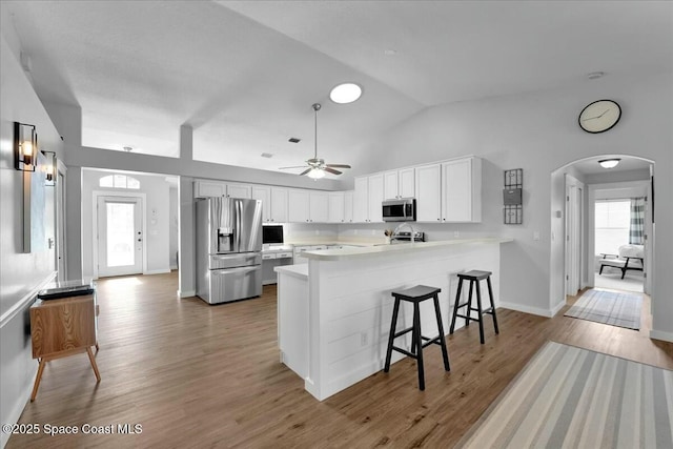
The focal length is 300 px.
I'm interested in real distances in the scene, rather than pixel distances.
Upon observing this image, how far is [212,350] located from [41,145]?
253 cm

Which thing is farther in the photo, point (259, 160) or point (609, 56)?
point (259, 160)

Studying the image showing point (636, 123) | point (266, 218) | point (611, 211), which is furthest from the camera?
point (611, 211)

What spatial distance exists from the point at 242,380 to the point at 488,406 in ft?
6.29

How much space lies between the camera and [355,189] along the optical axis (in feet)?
21.7

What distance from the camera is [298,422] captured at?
201cm

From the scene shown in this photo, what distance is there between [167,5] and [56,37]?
1.27 meters

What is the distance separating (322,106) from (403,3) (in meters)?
2.46

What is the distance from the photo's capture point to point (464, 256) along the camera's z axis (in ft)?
12.6

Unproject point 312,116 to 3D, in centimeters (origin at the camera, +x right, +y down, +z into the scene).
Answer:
(-41, -190, 535)

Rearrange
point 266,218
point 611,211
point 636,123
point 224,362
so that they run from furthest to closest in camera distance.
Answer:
point 611,211
point 266,218
point 636,123
point 224,362

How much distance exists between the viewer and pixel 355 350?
2531 mm

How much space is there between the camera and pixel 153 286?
6.37m

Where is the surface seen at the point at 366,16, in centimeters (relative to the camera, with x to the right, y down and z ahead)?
(30, -206, 302)

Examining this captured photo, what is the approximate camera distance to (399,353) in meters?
2.88

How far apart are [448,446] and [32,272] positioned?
128 inches

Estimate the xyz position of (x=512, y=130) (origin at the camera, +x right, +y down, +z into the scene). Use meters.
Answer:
(2.60, -1.38, 4.50)

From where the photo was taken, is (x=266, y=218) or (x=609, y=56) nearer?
(x=609, y=56)

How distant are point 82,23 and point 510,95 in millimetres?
5273

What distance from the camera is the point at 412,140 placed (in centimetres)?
588

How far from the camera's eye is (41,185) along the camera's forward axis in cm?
256

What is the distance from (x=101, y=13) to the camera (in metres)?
2.89

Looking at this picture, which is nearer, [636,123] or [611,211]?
[636,123]
